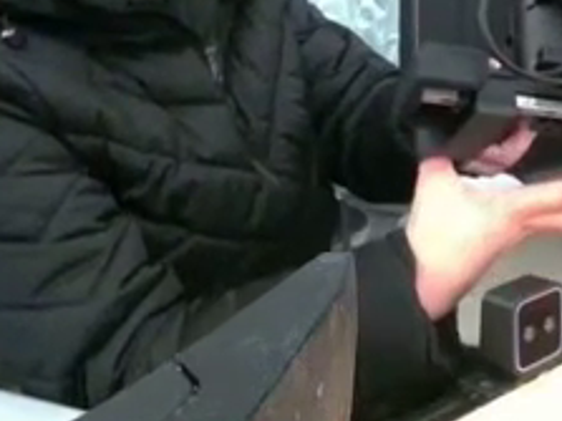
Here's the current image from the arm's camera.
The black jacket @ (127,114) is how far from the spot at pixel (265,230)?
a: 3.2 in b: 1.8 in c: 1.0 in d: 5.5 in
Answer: d
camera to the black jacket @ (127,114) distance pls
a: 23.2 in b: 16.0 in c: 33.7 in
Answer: a
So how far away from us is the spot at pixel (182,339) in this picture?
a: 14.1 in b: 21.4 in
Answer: b
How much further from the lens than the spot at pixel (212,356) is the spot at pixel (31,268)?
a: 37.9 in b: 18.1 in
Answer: b
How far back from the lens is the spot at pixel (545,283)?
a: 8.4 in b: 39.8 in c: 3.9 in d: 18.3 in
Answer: d
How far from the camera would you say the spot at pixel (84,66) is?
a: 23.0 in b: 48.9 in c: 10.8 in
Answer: a
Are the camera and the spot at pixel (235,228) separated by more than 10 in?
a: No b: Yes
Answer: b
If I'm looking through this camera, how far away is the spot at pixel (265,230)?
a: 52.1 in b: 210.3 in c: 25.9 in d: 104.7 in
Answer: c
